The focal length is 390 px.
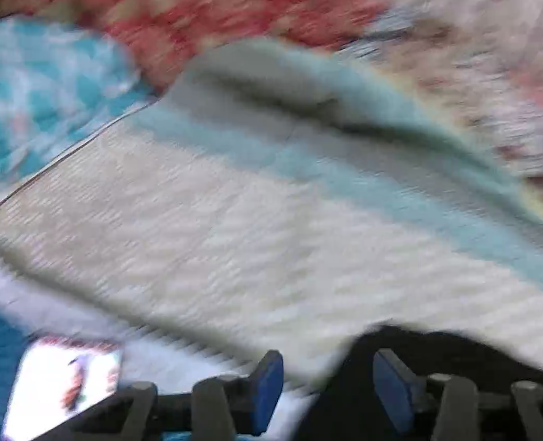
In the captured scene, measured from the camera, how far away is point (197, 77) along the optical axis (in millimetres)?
634

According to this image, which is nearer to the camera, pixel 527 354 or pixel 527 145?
pixel 527 354

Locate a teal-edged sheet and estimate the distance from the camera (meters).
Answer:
[378,119], 0.620 meters

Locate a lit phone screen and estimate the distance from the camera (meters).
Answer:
(64, 391), 0.218 meters

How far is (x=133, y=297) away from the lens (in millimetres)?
297

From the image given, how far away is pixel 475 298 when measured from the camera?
14.68 inches

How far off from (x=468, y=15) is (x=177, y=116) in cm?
103.1

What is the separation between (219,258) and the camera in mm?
351

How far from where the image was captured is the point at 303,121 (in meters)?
0.653

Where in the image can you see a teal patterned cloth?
[1, 92]

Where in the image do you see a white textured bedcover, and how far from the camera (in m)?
(221, 244), 0.369 m

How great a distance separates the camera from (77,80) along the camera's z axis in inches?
19.63

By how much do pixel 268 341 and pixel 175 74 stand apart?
1.692 feet

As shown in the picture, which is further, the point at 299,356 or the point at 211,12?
the point at 211,12

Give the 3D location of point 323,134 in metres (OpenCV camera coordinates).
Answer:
(0.083, -0.145, 0.636)

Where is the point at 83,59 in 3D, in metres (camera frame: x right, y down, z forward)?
(-0.298, -0.253, 0.518)

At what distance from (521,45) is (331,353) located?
1.299 metres

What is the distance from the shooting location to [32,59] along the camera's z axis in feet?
1.493

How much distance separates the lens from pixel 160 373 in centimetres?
24.7

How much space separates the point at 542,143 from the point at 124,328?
2.373ft
